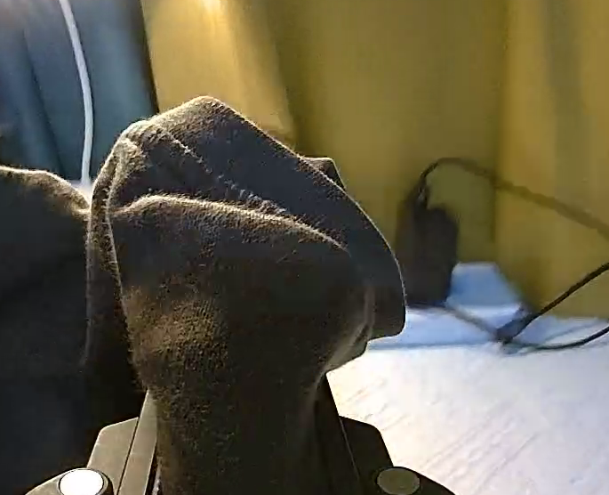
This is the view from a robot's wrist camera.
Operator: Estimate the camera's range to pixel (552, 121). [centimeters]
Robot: ~34.7cm
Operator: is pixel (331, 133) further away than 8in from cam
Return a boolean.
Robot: true
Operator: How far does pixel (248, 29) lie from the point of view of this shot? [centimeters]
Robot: ~34.7cm
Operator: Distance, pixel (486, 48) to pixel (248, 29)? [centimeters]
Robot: ~16.6cm
